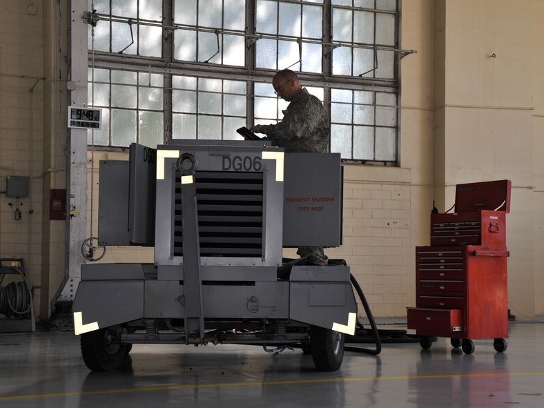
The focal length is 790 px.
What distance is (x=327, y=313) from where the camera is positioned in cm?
539

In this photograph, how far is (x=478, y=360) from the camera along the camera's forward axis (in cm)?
723

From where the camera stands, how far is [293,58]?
536 inches

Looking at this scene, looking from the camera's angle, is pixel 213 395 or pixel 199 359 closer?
pixel 213 395

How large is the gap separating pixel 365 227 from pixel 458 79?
3.15 metres

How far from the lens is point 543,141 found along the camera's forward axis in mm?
14569

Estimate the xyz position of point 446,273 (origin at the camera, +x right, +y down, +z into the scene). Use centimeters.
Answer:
(181, 72, 818)

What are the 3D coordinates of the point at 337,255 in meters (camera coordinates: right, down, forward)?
(1.13, 0.87, 13.50)

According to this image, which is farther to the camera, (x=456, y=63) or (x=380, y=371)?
(x=456, y=63)

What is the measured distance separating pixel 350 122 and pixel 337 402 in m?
9.76

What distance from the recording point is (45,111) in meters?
12.3

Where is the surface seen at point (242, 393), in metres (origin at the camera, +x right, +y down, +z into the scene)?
(-0.18, 1.17, 4.87)

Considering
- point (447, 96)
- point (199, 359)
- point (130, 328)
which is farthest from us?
point (447, 96)

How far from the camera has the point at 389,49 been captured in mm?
13814

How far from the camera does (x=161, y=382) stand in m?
5.40

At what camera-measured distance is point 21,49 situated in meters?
12.4

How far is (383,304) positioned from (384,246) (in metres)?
1.00

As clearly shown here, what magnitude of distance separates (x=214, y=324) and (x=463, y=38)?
10182 millimetres

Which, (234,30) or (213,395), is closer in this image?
(213,395)

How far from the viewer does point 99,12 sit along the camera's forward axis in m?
12.4

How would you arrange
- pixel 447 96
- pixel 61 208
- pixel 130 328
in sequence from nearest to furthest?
pixel 130 328
pixel 61 208
pixel 447 96

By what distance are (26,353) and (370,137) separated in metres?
7.97

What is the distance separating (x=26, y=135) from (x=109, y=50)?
6.08 feet
